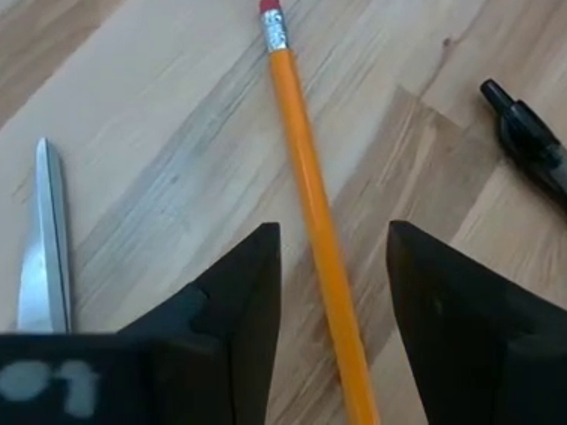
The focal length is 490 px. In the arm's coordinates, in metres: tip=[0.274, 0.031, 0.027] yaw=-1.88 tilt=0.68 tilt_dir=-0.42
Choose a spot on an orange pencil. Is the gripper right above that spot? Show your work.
Orange pencil: at (330, 272)
Going straight down, the gripper lands at: (323, 260)
Gap right in the image ≈ 0.002 m
Gap up in the image ≈ -0.003 m
Image right, in the arm's axes = (cos(yaw), sin(yaw)) = (cos(-1.88), sin(-1.88)) = (-0.304, -0.953)
Image up, in the arm's axes = (-sin(yaw), cos(yaw)) = (0.953, -0.304)
Move = gap right * image right + gap up * image up = 0.002 * (-0.304, -0.953) + (-0.003) * (0.953, -0.304) = (-0.003, -0.001) m
Goal = tip + move = (0.274, 0.031) + (-0.003, -0.001) = (0.271, 0.030) m
Distance to move = sqrt((-0.003)^2 + (-0.001)^2) = 0.003 m
Lined up (within 0.02 m)? 0.003 < 0.02, so yes
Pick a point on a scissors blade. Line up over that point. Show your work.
Scissors blade: at (44, 304)
Going straight down, the gripper lands at: (323, 260)
Gap right in the image ≈ -0.075 m
Gap up in the image ≈ -0.012 m
Image right, in the arm's axes = (cos(yaw), sin(yaw)) = (cos(-1.88), sin(-1.88)) = (-0.304, -0.953)
Image up, in the arm's axes = (-sin(yaw), cos(yaw)) = (0.953, -0.304)
Move = gap right * image right + gap up * image up = -0.075 * (-0.304, -0.953) + (-0.012) * (0.953, -0.304) = (0.011, 0.075) m
Goal = tip + move = (0.274, 0.031) + (0.011, 0.075) = (0.285, 0.106) m
Distance to move = sqrt(0.011^2 + 0.075^2) = 0.076 m
Lined up already (within 0.02 m)? 0.076 >= 0.02, so no
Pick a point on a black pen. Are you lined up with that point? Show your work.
Black pen: at (543, 161)
Going straight down, the gripper lands at: (323, 260)
Gap right in the image ≈ 0.066 m
Gap up in the image ≈ 0.030 m
Image right, in the arm's axes = (cos(yaw), sin(yaw)) = (cos(-1.88), sin(-1.88)) = (-0.304, -0.953)
Image up, in the arm's axes = (-sin(yaw), cos(yaw)) = (0.953, -0.304)
Move = gap right * image right + gap up * image up = 0.066 * (-0.304, -0.953) + 0.030 * (0.953, -0.304) = (0.009, -0.072) m
Goal = tip + move = (0.274, 0.031) + (0.009, -0.072) = (0.283, -0.041) m
Distance to move = sqrt(0.009^2 + (-0.072)^2) = 0.073 m
Lined up (within 0.02 m)? 0.073 >= 0.02, so no
